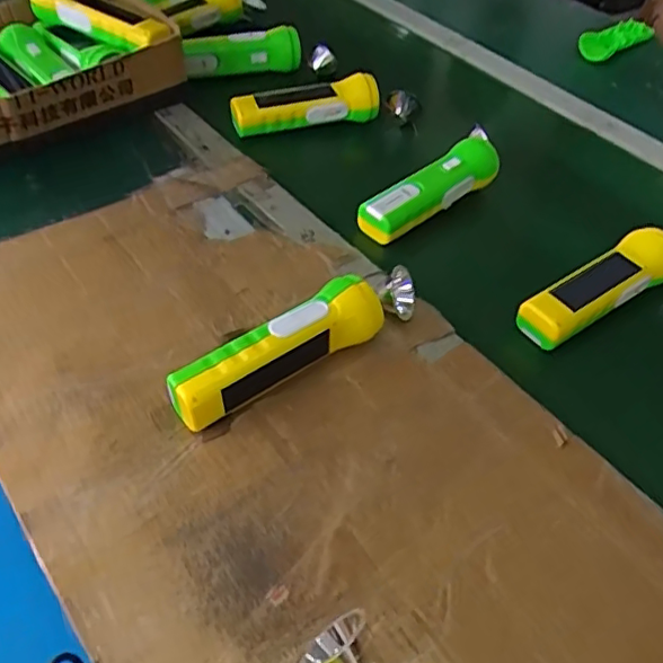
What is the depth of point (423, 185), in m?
0.631
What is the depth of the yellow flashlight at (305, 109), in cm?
74.7
